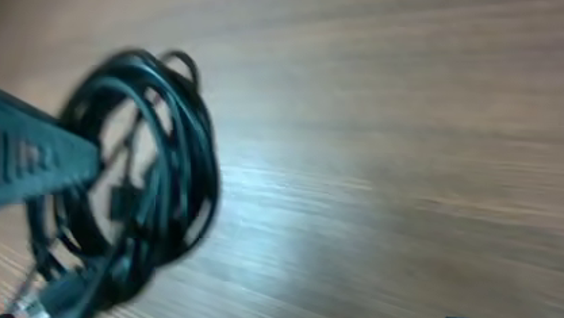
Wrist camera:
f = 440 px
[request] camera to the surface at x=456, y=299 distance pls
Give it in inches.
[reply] 10.2in
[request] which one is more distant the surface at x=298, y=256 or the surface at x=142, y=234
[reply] The surface at x=298, y=256
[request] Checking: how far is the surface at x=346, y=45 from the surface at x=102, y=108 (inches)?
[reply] 9.5in
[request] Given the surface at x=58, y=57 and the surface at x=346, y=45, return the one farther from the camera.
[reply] The surface at x=58, y=57
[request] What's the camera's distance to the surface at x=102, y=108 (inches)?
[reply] 6.8in
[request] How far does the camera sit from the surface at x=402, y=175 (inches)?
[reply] 11.9in
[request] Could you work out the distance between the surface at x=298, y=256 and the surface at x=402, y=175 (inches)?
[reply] 3.6in
